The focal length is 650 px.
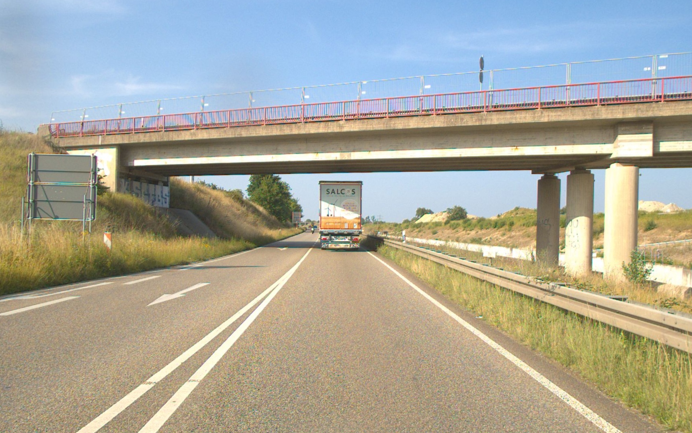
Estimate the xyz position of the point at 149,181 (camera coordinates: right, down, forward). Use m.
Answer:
(-16.13, -2.71, 54.02)

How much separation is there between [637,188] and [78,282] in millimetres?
22659

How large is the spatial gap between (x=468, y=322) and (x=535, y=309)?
45.9 inches

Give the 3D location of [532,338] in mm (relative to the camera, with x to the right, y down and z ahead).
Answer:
(2496, 1555, 8715)

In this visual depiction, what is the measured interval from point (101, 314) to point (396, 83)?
79.3 ft

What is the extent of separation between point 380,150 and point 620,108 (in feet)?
40.0

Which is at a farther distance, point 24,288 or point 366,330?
point 24,288

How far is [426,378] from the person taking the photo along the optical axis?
6.65 metres

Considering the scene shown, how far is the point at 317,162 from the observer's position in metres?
39.0

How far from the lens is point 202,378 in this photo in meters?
6.52

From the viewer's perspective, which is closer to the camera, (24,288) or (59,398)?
(59,398)

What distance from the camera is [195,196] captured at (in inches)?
2387

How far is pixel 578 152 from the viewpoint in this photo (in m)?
29.5

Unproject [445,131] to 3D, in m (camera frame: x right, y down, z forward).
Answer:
(4.92, -3.99, 32.42)

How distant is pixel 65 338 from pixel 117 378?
271 centimetres

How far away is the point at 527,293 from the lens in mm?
10806

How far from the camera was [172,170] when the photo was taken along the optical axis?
44727 millimetres

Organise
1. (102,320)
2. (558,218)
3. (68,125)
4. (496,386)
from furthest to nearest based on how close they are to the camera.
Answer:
(68,125) > (558,218) > (102,320) > (496,386)

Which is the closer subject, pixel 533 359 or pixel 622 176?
pixel 533 359

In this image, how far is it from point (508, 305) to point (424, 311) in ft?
7.47

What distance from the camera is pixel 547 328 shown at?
8.66 metres

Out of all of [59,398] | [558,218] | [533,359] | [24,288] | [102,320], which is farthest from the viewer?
[558,218]

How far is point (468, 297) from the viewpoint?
13.1 m
